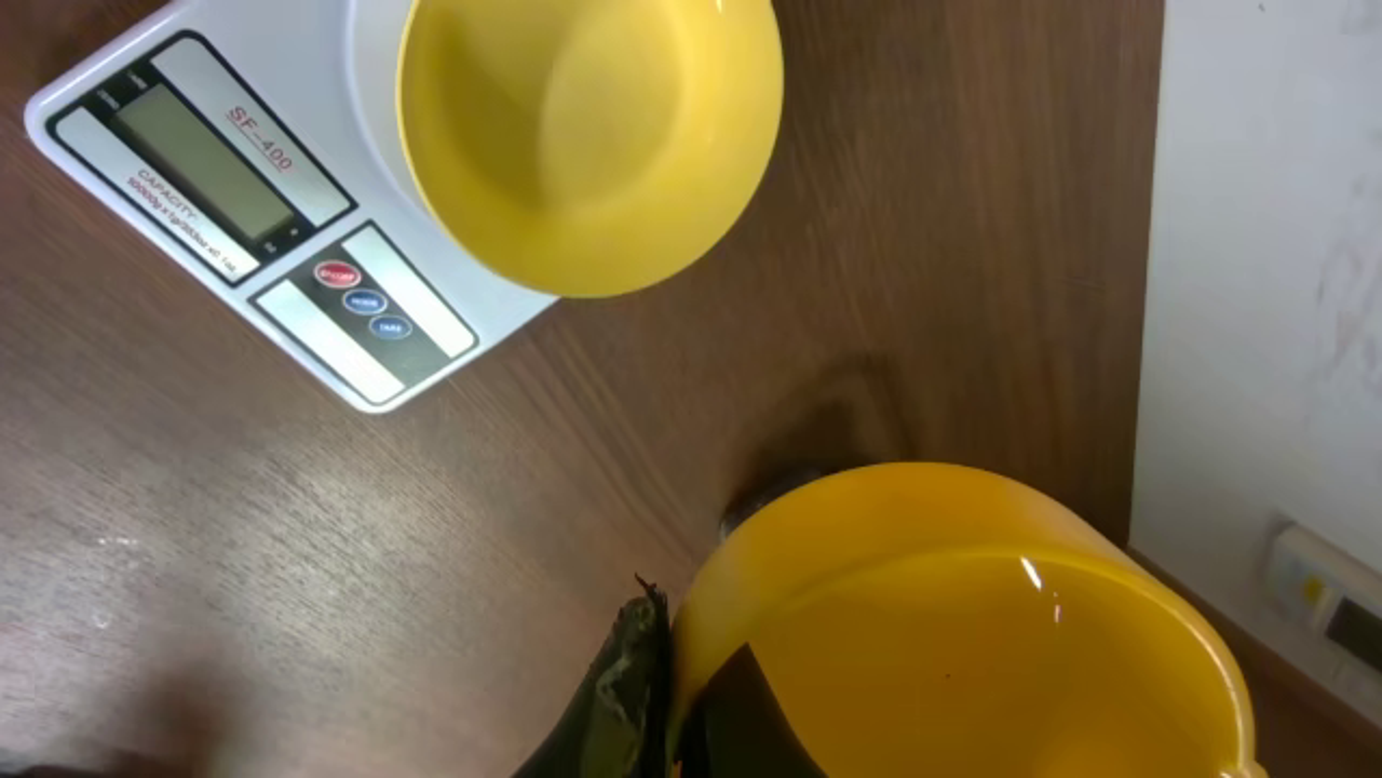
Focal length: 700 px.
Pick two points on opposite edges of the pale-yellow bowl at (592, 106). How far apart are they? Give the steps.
True size: about 11.5 cm
Edge pixels: (404, 148), (771, 148)
Apparent size = 771 - 404 = 367 px
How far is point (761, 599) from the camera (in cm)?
8.0
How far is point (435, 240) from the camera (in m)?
0.268
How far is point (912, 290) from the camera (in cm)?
43.6
